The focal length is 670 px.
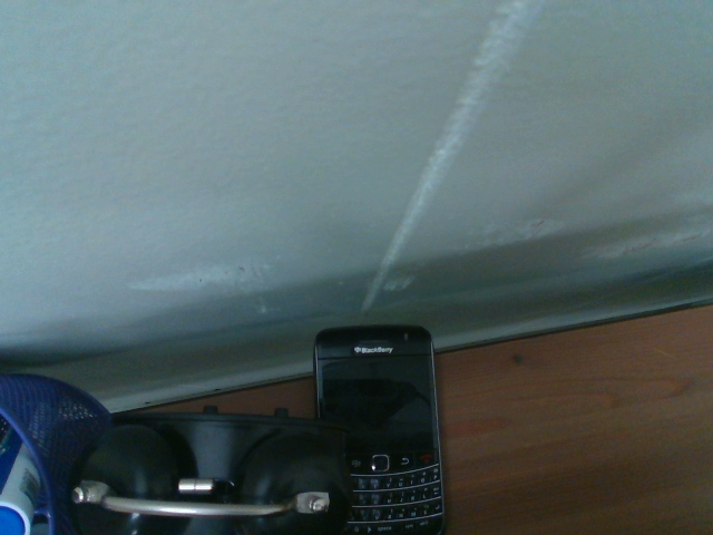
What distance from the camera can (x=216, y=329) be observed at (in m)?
0.33

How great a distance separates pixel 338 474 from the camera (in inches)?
9.76

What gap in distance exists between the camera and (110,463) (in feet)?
0.76

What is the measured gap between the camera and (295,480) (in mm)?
235

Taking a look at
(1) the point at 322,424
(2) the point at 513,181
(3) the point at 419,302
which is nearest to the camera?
(2) the point at 513,181

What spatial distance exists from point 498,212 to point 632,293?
0.32 m

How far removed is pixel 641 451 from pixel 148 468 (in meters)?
0.24

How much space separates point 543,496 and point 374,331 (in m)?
0.12

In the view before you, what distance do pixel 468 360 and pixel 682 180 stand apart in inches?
6.34

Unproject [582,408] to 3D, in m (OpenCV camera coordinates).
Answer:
(0.114, 0.075, 0.346)

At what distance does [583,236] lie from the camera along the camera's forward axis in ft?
0.89

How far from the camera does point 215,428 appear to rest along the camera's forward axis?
251 millimetres

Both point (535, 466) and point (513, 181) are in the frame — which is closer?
point (513, 181)

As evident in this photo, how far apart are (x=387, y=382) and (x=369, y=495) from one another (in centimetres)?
5.3

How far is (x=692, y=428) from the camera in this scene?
0.35m

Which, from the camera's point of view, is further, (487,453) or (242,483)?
(487,453)

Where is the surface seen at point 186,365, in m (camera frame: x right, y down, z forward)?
(-0.107, 0.065, 0.424)

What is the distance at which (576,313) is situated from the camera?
502 millimetres

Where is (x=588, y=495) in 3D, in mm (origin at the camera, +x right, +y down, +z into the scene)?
(114, 116, 338)

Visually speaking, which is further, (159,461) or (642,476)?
(642,476)

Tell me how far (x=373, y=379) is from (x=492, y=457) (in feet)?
0.23

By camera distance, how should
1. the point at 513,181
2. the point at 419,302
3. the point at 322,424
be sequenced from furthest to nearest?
the point at 419,302, the point at 322,424, the point at 513,181

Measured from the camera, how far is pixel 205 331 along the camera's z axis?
32.7 cm
